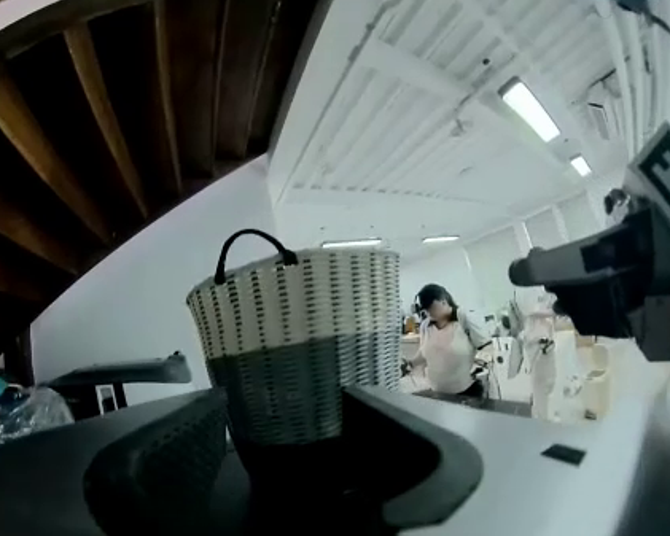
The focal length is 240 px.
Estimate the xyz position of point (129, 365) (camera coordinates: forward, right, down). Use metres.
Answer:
(0.743, -0.853, 0.429)

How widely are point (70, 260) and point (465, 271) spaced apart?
7112mm

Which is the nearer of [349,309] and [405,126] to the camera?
[349,309]

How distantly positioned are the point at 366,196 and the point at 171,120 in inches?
104.61

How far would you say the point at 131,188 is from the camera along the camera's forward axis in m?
0.905

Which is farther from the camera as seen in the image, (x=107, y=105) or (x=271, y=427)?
(x=107, y=105)

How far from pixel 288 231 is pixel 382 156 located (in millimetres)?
1898

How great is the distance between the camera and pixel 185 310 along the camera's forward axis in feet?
4.359

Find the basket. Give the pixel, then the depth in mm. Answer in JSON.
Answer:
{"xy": [293, 334], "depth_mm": 335}

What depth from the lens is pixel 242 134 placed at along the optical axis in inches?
54.68

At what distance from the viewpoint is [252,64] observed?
3.092 ft

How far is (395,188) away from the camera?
319.8cm

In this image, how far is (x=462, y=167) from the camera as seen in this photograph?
299.2 centimetres

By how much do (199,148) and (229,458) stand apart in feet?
5.050

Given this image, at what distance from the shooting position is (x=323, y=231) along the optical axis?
13.546 feet

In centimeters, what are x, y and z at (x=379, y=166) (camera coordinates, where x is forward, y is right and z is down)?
(260.4, 52.2, -113.0)

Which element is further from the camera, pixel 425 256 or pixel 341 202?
pixel 425 256

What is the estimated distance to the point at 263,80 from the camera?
1.183 metres
